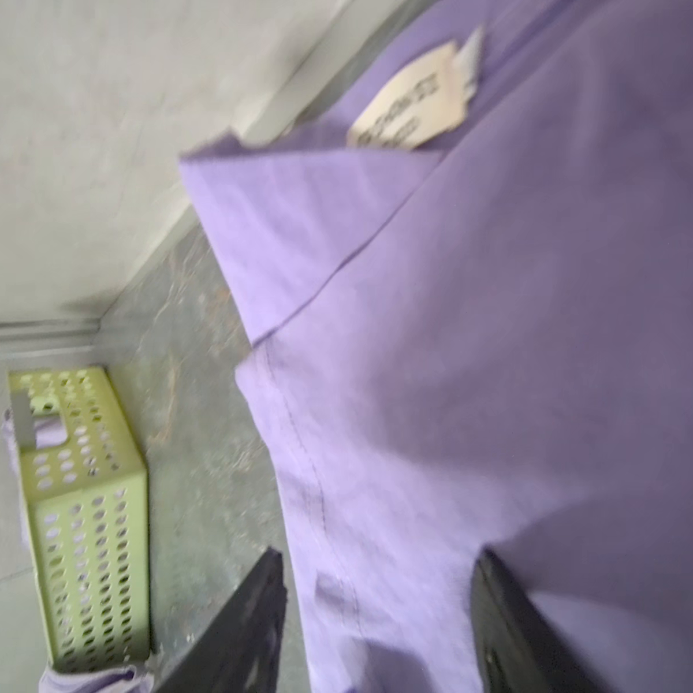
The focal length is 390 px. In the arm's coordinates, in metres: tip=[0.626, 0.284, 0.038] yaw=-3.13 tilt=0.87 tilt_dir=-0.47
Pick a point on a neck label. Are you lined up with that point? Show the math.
Neck label: at (413, 101)
Spot straight below the gripper: (424, 537)
Error right in the image ≈ -0.002 m
Error up in the image ≈ 0.106 m
Image right, in the arm's axes = (cos(yaw), sin(yaw)) = (cos(-3.13), sin(-3.13)) = (-1.000, -0.012)
Image up, in the arm's axes = (-sin(yaw), cos(yaw)) = (0.012, -1.000)
Move = error right × image right + error up × image up = -0.002 × (-1.000, -0.012) + 0.106 × (0.012, -1.000) = (0.003, -0.106) m
New position = tip + move = (0.626, 0.284) + (0.003, -0.106) = (0.629, 0.178) m
Length of the move = √(0.003² + (-0.106)²) = 0.106 m
Lined up (within 0.02 m)? 0.106 ≥ 0.02, so no
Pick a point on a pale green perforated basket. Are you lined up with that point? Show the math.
Pale green perforated basket: at (90, 510)
Spot straight below the gripper: (424, 537)
Error right in the image ≈ -0.323 m
Error up in the image ≈ -0.098 m (measured parallel to the ground, though from here the point appears above the landing spot)
Image right, in the arm's axes = (cos(yaw), sin(yaw)) = (cos(-3.13), sin(-3.13)) = (-1.000, -0.012)
Image up, in the arm's axes = (-sin(yaw), cos(yaw)) = (0.012, -1.000)
Move = error right × image right + error up × image up = -0.323 × (-1.000, -0.012) + (-0.098) × (0.012, -1.000) = (0.322, 0.102) m
New position = tip + move = (0.626, 0.284) + (0.322, 0.102) = (0.948, 0.386) m
Length of the move = √(0.322² + 0.102²) = 0.338 m
Lined up (within 0.02 m)? 0.338 ≥ 0.02, so no
